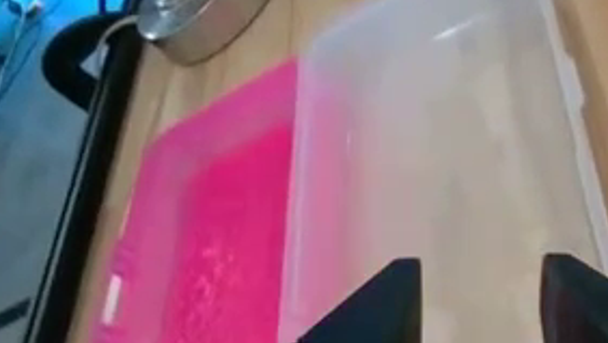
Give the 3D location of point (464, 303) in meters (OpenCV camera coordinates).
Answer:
(0.063, 0.052, 0.269)

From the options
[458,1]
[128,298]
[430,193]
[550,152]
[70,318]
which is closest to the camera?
[550,152]

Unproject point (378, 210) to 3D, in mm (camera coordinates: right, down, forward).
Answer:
(35, 18, 323)

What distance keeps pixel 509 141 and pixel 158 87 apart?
34.2 cm

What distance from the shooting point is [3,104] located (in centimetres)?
372.3

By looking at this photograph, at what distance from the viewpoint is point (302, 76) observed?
35.6cm

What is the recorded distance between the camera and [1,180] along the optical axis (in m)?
3.185

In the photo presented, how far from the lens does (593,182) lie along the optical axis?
0.738ft

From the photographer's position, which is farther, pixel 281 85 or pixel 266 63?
pixel 266 63

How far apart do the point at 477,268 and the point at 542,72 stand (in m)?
0.097

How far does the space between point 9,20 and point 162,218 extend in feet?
13.013

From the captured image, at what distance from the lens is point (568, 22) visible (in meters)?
0.310

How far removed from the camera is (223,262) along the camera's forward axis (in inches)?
15.39

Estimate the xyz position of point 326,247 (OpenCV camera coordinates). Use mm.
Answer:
(11, 33, 311)

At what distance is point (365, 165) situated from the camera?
343mm

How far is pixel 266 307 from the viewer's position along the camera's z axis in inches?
13.70

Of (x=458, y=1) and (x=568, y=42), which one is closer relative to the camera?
(x=568, y=42)

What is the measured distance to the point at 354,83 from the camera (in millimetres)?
375

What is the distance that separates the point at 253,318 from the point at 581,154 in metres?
0.186

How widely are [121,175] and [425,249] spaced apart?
29.7cm

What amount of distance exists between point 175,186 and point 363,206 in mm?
154

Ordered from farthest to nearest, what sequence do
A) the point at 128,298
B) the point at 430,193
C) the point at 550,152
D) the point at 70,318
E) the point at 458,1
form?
the point at 70,318 > the point at 128,298 > the point at 458,1 > the point at 430,193 > the point at 550,152
